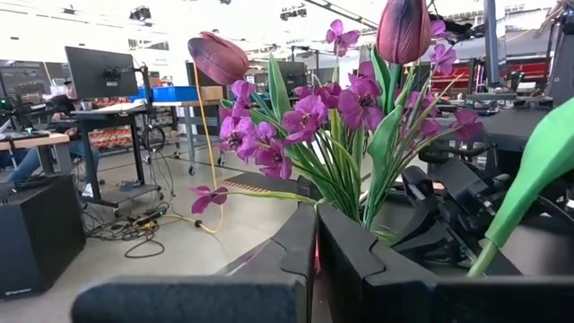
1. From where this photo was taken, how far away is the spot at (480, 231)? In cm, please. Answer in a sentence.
The spot at (480, 231) is at a depth of 30.6 centimetres.
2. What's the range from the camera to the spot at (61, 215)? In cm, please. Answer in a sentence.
In this image, the depth of the spot at (61, 215) is roughly 189.8 centimetres.
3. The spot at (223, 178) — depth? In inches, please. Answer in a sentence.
The estimated depth of the spot at (223, 178) from the camera is 143.1 inches.
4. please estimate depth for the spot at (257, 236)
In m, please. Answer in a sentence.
The spot at (257, 236) lies at roughly 2.265 metres from the camera.
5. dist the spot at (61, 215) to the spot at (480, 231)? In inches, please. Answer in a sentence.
The straight-line distance between the spot at (61, 215) and the spot at (480, 231) is 92.6 inches.
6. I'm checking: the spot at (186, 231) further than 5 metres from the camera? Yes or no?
No
